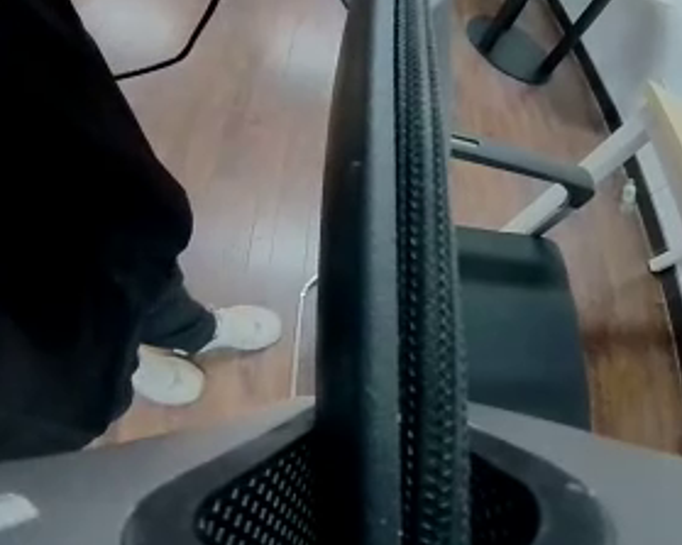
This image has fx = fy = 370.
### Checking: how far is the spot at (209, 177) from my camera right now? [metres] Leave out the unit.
1.13

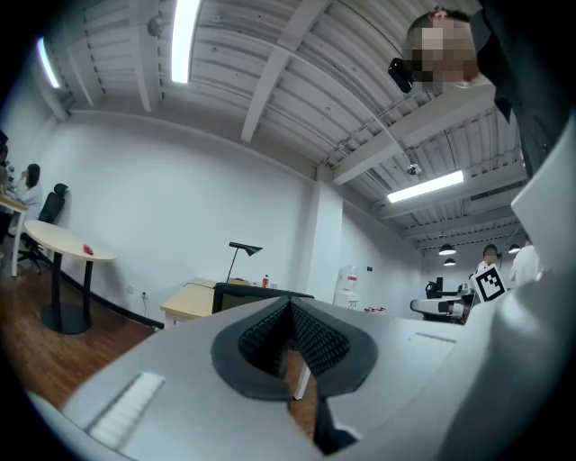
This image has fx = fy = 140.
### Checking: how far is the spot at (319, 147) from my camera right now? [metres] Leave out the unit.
2.03

